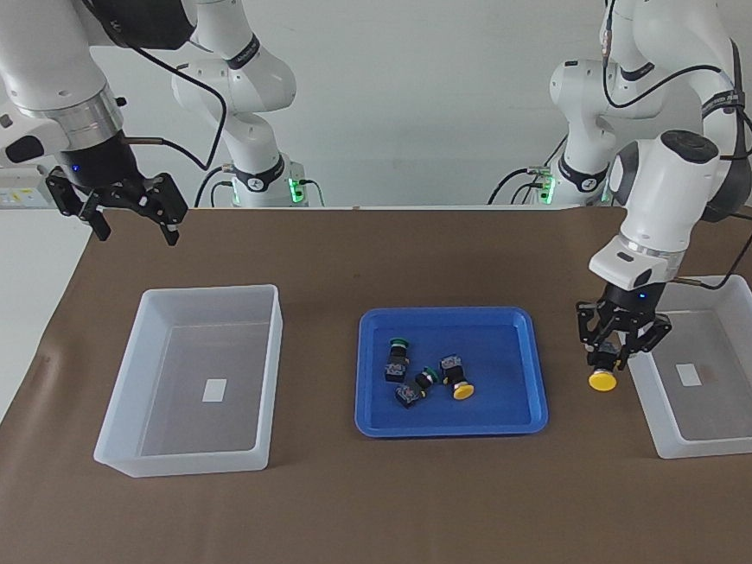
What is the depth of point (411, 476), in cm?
87.7
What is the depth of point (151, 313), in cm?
96.6
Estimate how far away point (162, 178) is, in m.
0.629
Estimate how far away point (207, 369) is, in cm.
98.3
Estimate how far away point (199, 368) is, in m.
0.981
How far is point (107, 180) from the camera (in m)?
0.589
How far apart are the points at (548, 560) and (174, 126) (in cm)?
171.2
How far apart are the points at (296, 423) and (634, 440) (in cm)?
58.9
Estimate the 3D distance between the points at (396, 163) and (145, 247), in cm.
100.2
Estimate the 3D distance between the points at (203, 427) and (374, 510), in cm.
33.3
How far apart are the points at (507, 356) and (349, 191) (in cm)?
122.9
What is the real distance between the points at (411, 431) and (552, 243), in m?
0.554
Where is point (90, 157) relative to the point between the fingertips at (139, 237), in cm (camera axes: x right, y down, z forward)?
2.6, -6.5, -14.4
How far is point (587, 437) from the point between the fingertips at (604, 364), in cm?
16.1
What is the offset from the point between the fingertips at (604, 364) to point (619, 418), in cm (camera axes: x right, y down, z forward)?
6.3, 10.7, 11.1
